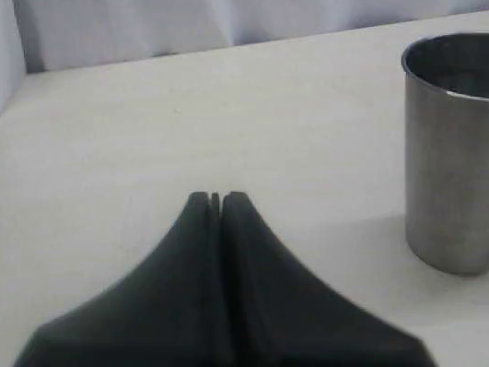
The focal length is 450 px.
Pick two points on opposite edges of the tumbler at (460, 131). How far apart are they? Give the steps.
Physical size ≈ 16.2 cm
Endpoints: (460, 33), (460, 274)
Size in the image = 274 - 33 = 241 px
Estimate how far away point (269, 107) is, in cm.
52.7
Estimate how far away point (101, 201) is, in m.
0.420
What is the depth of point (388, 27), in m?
0.677
